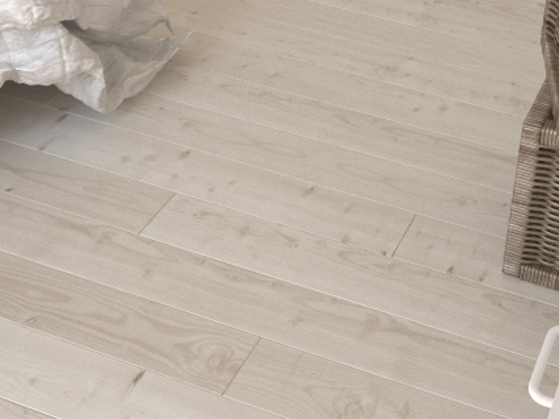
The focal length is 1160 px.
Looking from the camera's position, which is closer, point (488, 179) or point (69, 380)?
point (69, 380)

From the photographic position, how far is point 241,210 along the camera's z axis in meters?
1.84

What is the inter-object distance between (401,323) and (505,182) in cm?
38

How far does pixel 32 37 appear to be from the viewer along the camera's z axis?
1.85 meters

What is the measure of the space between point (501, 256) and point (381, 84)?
49 cm

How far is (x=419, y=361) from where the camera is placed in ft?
5.23

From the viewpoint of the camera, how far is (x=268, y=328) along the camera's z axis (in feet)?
5.39

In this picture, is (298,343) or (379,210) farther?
(379,210)

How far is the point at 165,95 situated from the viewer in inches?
82.2

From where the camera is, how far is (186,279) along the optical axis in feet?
5.63

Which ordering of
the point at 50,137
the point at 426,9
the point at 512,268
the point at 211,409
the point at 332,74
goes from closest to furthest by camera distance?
the point at 211,409
the point at 512,268
the point at 50,137
the point at 332,74
the point at 426,9

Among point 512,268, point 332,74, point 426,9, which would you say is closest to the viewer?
point 512,268

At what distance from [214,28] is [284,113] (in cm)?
33

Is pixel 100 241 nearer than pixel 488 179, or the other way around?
pixel 100 241

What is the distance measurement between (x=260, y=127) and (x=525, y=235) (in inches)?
21.6

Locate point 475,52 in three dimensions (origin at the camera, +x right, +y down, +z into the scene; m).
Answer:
(0.38, -0.30, 2.22)

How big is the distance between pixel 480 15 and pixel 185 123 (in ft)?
2.29

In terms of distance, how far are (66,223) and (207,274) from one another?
24 centimetres

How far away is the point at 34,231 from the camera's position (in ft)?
5.90

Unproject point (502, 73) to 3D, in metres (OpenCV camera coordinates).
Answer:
(0.42, -0.25, 2.16)

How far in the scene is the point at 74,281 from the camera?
1715mm

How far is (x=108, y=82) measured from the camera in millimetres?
2071

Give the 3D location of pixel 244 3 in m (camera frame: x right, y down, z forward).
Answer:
(-0.07, -0.42, 2.36)
